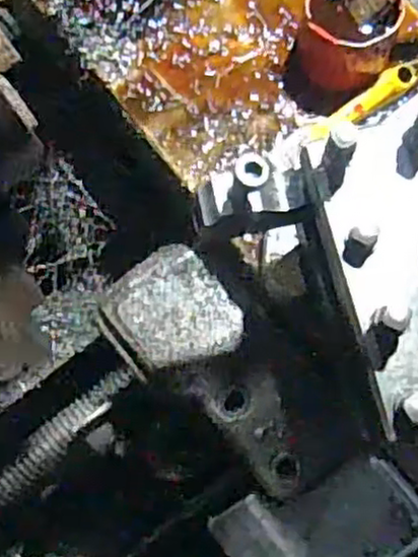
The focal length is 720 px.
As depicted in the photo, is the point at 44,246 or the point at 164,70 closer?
the point at 164,70

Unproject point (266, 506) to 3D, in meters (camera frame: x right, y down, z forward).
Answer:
(0.041, 0.164, 0.514)

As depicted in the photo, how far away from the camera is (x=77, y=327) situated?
69.2 centimetres

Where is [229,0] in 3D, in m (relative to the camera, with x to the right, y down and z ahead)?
(0.015, -0.201, 0.521)

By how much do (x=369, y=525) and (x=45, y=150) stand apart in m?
0.40

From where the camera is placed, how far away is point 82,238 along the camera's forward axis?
2.135 ft

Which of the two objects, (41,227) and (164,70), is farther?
(41,227)

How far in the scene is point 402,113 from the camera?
49.1 cm

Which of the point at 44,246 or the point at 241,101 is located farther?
the point at 44,246

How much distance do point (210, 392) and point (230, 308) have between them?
61 mm

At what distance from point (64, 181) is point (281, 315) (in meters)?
0.24

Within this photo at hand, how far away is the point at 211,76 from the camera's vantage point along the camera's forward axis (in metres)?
0.51

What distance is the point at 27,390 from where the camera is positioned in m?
0.68

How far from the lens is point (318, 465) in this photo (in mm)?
512

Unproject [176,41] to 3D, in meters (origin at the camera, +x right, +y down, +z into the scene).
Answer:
(-0.023, -0.170, 0.518)

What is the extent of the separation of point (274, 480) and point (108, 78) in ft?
1.00

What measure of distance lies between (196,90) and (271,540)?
324 millimetres

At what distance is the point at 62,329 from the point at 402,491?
1.136 feet

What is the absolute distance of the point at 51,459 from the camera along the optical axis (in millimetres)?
630

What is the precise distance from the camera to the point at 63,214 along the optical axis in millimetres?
641

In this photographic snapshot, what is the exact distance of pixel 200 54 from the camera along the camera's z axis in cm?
51.5
